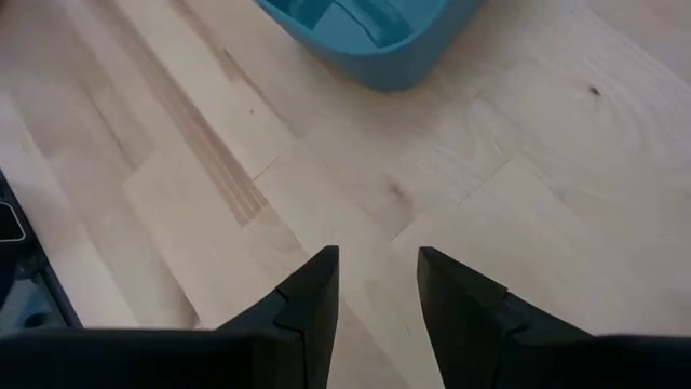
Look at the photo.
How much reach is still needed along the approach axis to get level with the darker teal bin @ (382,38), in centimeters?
16.9 centimeters
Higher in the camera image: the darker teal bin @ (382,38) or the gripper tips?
The darker teal bin @ (382,38)
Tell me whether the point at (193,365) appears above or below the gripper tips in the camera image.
Below
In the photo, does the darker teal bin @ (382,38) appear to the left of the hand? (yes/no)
No
